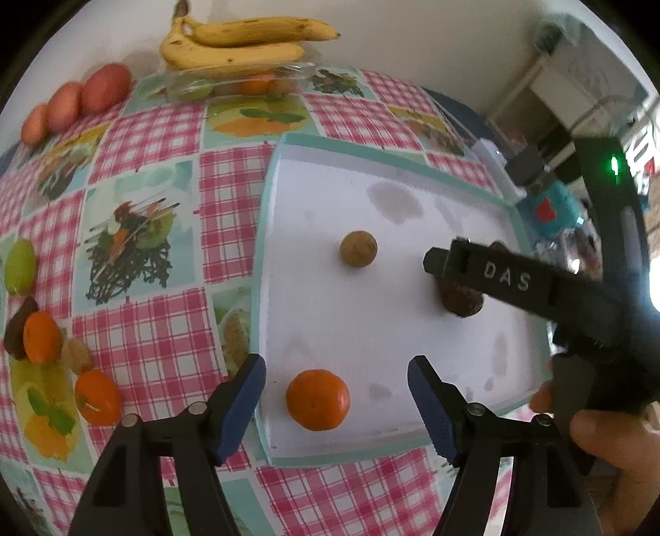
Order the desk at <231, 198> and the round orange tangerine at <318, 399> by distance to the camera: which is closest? the round orange tangerine
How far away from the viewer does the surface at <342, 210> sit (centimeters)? 19.6 cm
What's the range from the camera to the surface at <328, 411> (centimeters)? 12.1 cm
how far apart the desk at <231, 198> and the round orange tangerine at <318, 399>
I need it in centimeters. 15.6 cm
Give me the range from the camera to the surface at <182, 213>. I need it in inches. 6.4 in
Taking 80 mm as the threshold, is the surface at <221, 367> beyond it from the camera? yes
